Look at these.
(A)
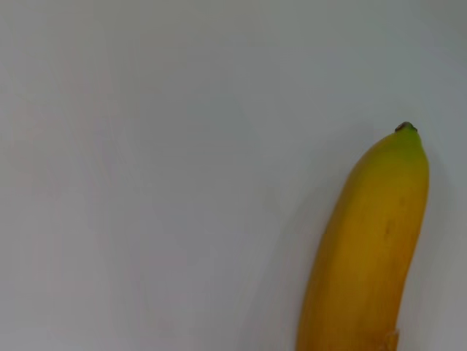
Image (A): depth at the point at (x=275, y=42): 11.2 in
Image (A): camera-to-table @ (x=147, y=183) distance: 10.2 in
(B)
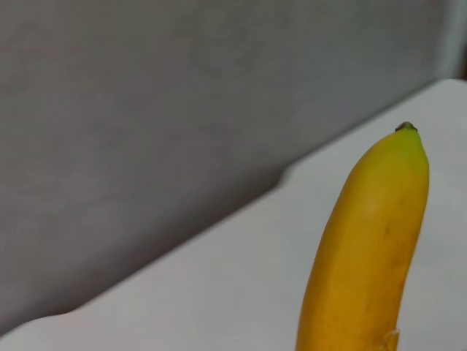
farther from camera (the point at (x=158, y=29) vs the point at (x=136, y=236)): The point at (x=136, y=236)
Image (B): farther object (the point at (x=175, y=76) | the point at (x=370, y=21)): The point at (x=370, y=21)
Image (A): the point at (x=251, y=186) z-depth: 10.3 in
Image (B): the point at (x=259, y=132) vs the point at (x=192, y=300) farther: The point at (x=259, y=132)
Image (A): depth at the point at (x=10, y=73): 10.4 in
